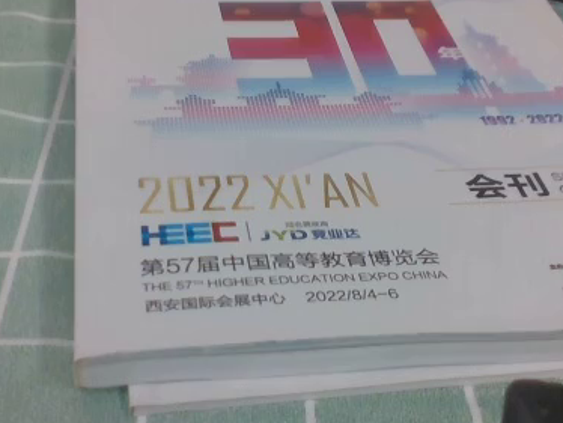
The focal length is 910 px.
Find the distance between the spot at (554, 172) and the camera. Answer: 0.341 meters
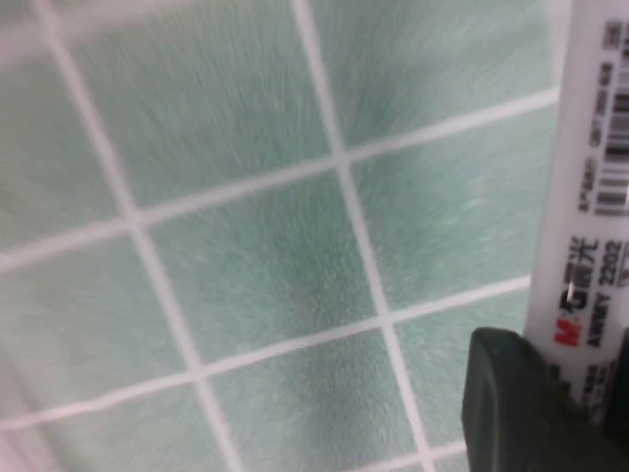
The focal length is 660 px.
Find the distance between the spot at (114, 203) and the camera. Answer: 0.149 meters
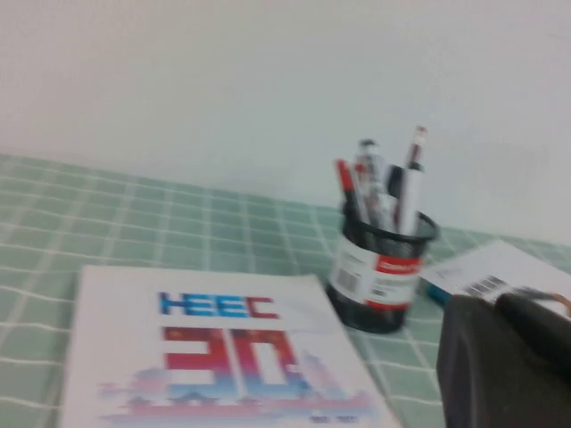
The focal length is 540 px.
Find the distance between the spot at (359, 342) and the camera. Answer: 0.486 meters
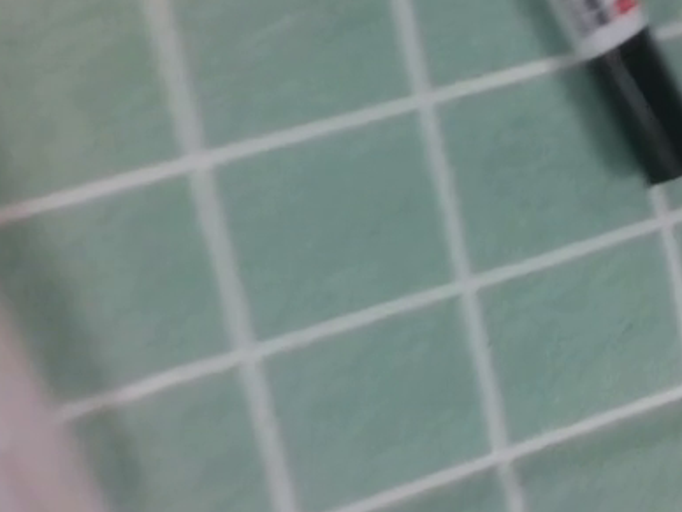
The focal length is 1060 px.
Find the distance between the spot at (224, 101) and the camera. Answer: 0.210 meters
